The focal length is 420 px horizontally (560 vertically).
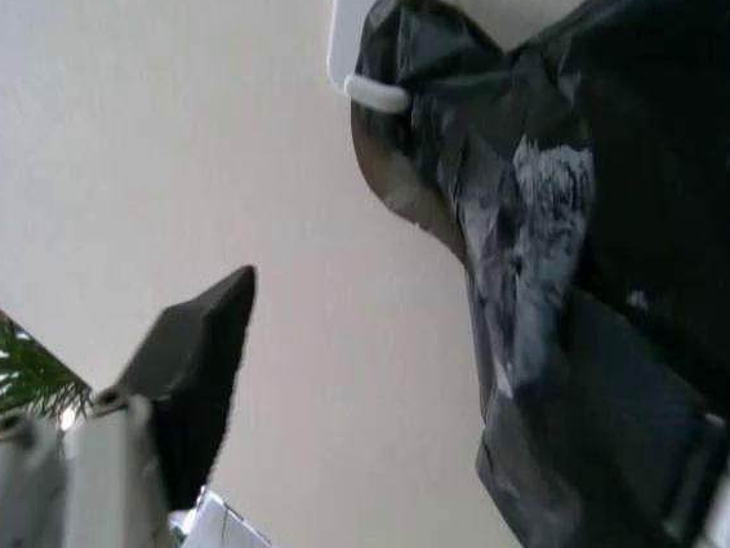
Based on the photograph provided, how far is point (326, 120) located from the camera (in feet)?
0.725

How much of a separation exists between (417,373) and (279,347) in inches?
4.71

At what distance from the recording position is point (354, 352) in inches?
11.90

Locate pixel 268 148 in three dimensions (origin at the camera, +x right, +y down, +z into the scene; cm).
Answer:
(-5.6, -5.5, 24.6)

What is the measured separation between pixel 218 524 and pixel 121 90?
109.8 centimetres

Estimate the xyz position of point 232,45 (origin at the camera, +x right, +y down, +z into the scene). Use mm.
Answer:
(-71, -92, 225)

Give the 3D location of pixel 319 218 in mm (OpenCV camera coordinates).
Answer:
(-28, -25, 255)

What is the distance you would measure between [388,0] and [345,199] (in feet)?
0.314

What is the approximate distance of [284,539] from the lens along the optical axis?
1.809ft

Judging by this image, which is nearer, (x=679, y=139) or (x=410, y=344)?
(x=679, y=139)

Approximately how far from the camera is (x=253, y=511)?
21.90 inches

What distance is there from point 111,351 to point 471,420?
46.3 centimetres

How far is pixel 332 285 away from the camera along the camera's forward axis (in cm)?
27.9

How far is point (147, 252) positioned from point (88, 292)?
0.165 metres

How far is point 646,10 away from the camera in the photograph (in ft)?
0.377

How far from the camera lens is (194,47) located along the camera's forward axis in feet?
0.778

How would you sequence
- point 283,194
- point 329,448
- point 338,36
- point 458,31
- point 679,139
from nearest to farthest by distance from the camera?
1. point 679,139
2. point 458,31
3. point 338,36
4. point 283,194
5. point 329,448

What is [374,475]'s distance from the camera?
0.371m

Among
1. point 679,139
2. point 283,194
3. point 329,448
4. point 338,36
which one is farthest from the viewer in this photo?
point 329,448

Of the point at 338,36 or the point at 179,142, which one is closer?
the point at 338,36

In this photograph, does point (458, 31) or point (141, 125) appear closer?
point (458, 31)

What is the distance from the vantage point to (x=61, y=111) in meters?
0.329

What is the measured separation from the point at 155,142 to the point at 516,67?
0.827 ft
